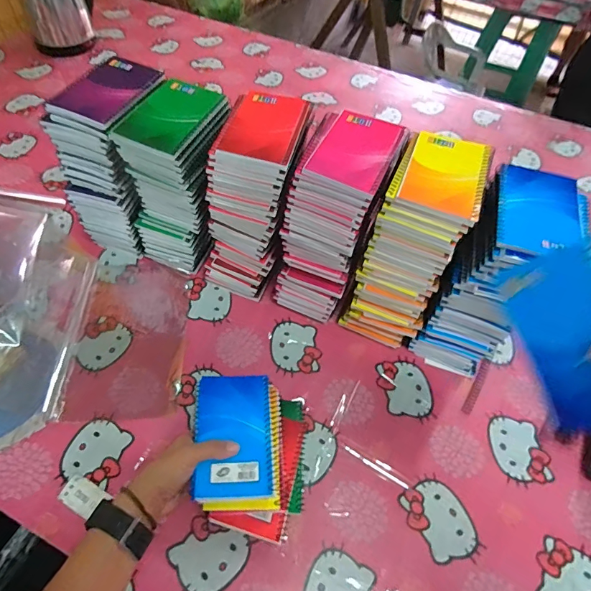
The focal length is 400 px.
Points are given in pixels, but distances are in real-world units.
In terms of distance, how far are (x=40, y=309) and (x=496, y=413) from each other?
66.6 cm

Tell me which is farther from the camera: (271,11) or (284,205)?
(271,11)

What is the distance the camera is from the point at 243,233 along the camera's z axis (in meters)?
0.54

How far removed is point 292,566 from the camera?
0.45 metres

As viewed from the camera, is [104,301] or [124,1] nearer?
[104,301]

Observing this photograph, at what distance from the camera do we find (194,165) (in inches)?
19.16

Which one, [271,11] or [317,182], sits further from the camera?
[271,11]

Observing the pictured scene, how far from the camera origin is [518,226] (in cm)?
41.9

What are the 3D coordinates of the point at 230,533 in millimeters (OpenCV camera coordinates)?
(-75, 268, 459)

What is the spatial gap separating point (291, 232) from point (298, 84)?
0.69 m

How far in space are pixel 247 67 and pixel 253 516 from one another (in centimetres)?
103.8

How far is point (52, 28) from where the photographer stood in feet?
3.15

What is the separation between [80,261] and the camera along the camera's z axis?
24.27 inches

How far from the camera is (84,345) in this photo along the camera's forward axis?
0.56 m

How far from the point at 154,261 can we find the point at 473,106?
883mm

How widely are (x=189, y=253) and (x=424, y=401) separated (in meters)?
0.40

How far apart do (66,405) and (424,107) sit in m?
1.00

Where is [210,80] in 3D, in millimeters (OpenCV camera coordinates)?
(-215, -542, 987)

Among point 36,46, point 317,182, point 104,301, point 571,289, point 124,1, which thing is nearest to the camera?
point 571,289

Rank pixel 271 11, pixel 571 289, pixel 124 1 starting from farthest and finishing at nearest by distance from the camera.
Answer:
pixel 271 11, pixel 124 1, pixel 571 289

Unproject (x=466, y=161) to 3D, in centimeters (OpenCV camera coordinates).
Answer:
(19.0, -15.0, 45.8)

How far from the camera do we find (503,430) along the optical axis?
1.833ft

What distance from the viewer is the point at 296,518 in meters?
0.47
